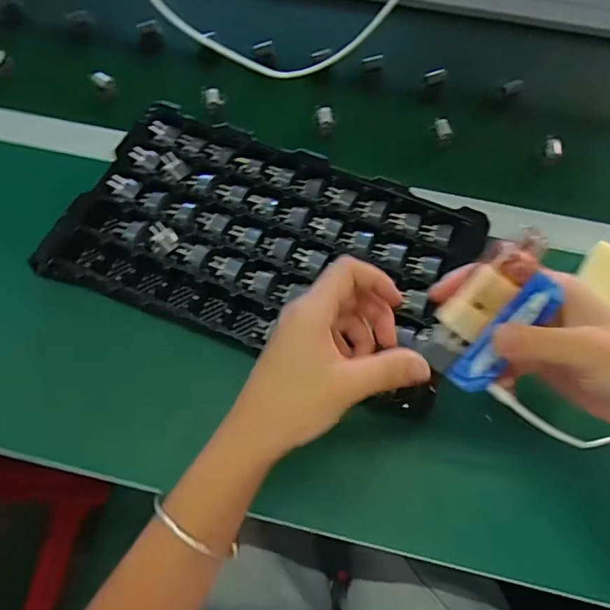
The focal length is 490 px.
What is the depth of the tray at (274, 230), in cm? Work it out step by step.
Opposite edges: (78, 195), (435, 320)
True size ~ 35.3 cm
Size in the image = sqrt((435 - 78)**2 + (320 - 195)**2) = 378 px
Depth = focal length * true size / size in the image = 490 * 35.3 / 378 = 45.8 cm
